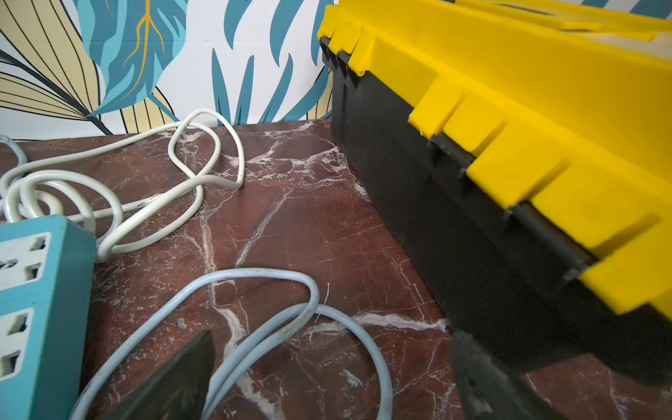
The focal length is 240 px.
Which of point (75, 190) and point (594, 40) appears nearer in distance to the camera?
point (594, 40)

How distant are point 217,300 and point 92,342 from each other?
84 millimetres

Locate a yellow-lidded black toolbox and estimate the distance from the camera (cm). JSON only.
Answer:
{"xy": [509, 145], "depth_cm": 10.2}

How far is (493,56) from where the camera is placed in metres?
0.116

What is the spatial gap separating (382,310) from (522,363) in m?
0.093

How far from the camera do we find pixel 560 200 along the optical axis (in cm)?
8.7

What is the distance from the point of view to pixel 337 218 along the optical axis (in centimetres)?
26.6

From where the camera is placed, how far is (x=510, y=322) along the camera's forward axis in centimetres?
12.6

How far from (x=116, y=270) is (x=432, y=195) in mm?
270

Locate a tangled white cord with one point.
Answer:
(153, 214)

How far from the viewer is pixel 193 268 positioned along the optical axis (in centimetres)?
21.4

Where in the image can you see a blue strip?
(36,298)

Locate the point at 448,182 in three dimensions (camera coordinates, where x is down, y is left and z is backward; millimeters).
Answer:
(-13, -68, -135)

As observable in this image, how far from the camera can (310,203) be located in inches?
10.99

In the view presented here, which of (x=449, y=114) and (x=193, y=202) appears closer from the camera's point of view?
(x=449, y=114)

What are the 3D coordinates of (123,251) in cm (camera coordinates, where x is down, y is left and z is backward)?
(3.8, 18.9, -21.4)

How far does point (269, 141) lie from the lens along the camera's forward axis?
0.364 meters

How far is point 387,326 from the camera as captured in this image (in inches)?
7.55

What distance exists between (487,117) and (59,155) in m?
0.478

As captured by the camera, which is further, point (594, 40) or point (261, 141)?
point (261, 141)
